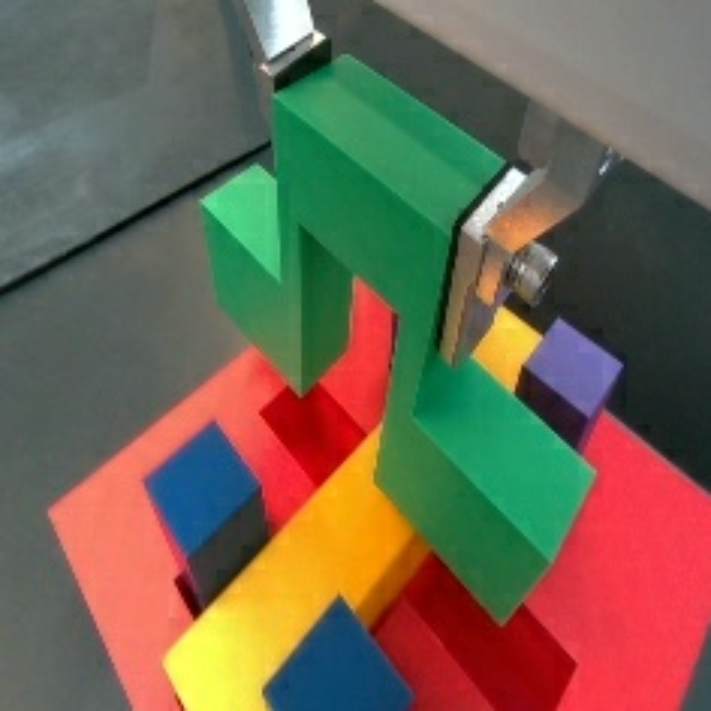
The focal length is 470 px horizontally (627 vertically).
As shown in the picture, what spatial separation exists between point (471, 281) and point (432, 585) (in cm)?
16.2

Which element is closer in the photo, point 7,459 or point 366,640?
point 366,640

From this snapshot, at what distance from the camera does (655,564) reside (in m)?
0.207

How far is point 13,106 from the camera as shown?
0.383 meters

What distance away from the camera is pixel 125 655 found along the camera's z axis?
0.606ft

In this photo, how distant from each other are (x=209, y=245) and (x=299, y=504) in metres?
0.097

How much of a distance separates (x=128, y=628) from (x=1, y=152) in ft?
1.116

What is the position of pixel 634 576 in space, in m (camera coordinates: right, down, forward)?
(0.122, 0.073, 0.204)

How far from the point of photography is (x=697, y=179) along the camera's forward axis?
6.0 cm

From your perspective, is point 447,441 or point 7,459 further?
point 7,459

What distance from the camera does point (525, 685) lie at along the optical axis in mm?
217

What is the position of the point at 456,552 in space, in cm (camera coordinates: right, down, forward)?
(3.3, 4.9, 15.5)

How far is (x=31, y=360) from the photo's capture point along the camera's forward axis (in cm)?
33.7

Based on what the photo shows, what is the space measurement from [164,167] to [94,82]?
0.254ft

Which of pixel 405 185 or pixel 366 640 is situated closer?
pixel 405 185

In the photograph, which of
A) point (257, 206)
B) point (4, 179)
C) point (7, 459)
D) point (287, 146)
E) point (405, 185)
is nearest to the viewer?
point (405, 185)

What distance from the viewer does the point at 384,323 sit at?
284 millimetres

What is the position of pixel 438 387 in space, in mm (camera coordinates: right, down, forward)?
(26, 7, 148)

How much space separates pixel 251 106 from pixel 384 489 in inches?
16.04

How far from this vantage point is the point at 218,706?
0.151 meters

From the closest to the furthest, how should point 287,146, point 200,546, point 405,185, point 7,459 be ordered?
point 405,185
point 287,146
point 200,546
point 7,459

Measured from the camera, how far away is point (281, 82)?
127 mm

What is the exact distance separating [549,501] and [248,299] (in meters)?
0.123
